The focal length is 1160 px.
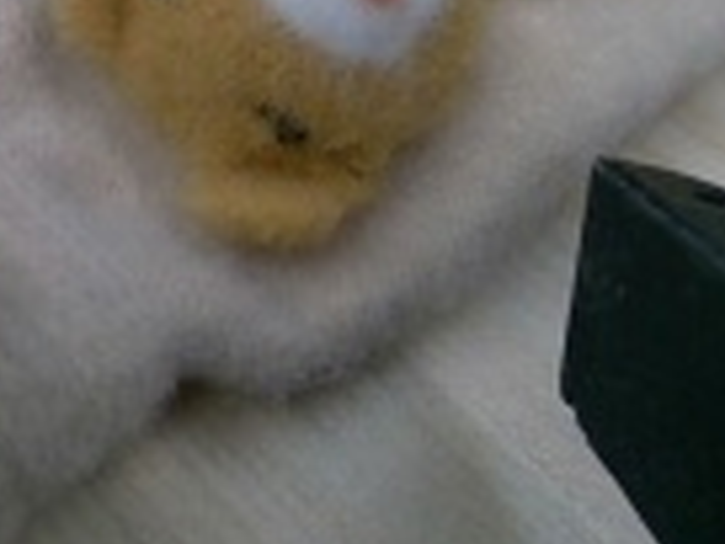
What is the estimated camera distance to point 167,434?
0.125m

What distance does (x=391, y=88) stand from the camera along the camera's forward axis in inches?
4.54

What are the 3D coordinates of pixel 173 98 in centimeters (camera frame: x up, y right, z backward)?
(1.8, -1.9, -11.7)

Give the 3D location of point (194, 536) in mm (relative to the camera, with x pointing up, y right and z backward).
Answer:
(-27, -18, -121)

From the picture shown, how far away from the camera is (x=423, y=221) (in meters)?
0.131

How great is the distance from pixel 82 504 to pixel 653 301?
62 mm

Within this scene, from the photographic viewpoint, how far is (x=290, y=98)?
11.3 cm

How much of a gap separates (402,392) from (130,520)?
1.27 inches

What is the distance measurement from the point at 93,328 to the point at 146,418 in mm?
12

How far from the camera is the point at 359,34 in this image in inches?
4.40

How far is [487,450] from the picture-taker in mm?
131

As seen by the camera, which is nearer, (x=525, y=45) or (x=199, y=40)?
(x=199, y=40)

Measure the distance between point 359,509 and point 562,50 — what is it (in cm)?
5.8

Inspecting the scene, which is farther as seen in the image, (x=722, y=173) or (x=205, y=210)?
(x=722, y=173)

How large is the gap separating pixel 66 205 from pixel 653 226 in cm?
6.1

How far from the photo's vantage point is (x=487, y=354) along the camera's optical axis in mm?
135

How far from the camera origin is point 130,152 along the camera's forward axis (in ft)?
0.403

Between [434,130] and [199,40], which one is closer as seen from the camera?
[199,40]

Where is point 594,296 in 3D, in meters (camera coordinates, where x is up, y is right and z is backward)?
(-0.002, 0.018, -0.098)

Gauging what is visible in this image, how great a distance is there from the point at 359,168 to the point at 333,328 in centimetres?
1.7

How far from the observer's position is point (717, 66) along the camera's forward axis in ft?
0.508
